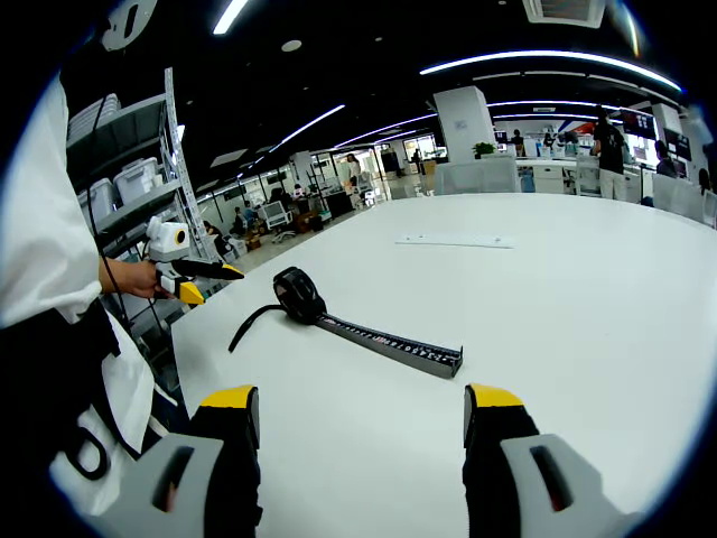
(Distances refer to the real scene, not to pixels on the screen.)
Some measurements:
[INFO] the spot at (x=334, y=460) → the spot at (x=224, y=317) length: 0.442 m
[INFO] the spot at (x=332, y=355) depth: 0.287 m
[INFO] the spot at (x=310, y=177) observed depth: 5.371 m
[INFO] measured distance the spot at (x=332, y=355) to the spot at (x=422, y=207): 0.757 m
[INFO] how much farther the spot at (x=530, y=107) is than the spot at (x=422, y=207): 2.814 m
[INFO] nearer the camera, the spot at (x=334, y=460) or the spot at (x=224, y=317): The spot at (x=334, y=460)
